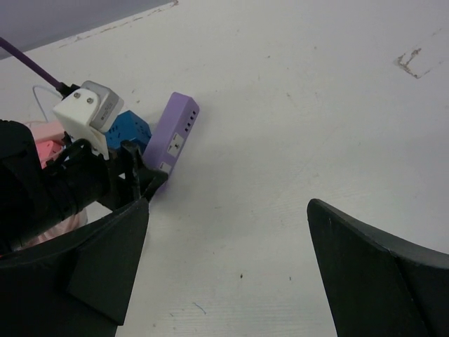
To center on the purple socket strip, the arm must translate left.
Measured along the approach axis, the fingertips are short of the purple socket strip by 8.3 in.
